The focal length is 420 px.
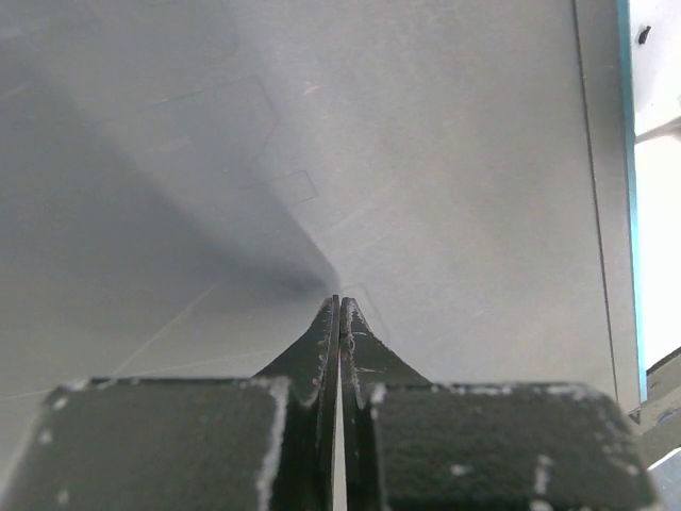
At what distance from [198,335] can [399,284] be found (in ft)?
0.264

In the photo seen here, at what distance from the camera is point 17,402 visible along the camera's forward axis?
0.147 metres

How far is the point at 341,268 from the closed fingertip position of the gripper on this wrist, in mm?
17

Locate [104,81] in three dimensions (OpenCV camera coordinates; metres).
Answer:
(-0.067, -0.049, 0.115)

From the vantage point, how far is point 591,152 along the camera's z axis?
0.545ft

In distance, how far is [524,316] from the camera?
194 millimetres

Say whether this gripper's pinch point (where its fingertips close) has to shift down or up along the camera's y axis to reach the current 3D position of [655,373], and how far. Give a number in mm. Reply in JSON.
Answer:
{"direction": "down", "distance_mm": 70}

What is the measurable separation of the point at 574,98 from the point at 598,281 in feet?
0.300

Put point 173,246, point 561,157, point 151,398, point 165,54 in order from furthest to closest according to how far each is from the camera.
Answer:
point 561,157 → point 173,246 → point 165,54 → point 151,398

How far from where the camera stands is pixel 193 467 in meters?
0.030

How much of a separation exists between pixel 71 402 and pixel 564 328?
0.218 metres

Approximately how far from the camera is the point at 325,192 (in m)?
0.145

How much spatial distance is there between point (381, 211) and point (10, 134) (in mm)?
115

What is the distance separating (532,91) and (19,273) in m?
0.182

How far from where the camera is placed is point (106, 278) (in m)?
0.137

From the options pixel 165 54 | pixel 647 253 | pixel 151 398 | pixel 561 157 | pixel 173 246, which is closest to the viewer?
pixel 151 398

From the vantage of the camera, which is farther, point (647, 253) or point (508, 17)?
point (647, 253)

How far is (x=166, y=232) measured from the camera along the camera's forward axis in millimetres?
136

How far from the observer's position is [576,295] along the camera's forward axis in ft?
0.648

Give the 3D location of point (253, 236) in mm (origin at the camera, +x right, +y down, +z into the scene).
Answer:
(-32, -8, 145)

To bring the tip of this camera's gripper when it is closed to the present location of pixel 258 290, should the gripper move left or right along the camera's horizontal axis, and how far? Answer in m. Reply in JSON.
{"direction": "left", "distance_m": 0.030}

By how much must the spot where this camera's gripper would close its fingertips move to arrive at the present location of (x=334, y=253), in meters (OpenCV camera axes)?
(-0.002, -0.020, 0.007)

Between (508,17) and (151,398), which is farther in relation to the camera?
(508,17)

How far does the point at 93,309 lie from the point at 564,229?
0.188 meters

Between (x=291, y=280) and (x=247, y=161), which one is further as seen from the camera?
(x=291, y=280)

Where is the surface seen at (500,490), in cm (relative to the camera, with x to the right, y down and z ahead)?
(1.1, 1.6, 2.9)

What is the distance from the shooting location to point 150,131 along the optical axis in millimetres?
123
